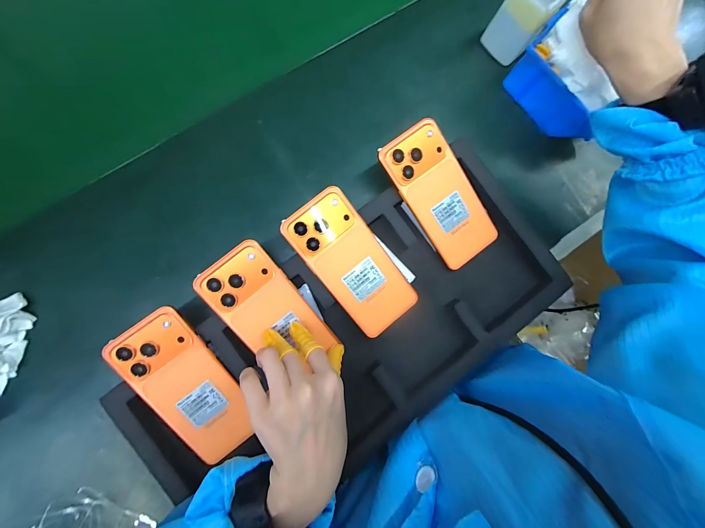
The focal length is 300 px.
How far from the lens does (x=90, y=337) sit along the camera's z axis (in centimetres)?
33.3

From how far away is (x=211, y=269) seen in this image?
0.990 feet

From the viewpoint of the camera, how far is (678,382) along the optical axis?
0.20m

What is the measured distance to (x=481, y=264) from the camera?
0.36m

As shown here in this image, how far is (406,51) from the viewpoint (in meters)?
0.39

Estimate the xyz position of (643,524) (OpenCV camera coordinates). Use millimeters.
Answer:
(155, 138, 160)

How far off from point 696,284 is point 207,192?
0.47 m

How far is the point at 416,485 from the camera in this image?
250 mm

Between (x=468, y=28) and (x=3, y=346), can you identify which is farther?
(x=468, y=28)

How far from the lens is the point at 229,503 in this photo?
238 millimetres

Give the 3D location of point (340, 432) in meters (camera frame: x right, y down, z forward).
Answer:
(-0.010, 0.138, 0.247)

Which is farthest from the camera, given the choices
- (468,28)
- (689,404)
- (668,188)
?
(468,28)

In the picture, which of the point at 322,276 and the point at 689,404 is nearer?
the point at 689,404

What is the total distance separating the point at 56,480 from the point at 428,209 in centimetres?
49.6

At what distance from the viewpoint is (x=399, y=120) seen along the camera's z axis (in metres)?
0.39

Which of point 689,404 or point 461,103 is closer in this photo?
point 689,404

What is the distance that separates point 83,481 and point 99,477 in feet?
0.06

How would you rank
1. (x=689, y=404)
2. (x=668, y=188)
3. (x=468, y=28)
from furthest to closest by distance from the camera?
(x=468, y=28)
(x=668, y=188)
(x=689, y=404)

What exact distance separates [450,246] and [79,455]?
1.531 feet

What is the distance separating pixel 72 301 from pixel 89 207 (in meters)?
0.10

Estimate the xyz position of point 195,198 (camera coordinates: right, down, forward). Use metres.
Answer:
(-0.186, -0.078, 0.356)

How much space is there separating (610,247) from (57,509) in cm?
64.7

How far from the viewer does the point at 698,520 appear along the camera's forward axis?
0.14m
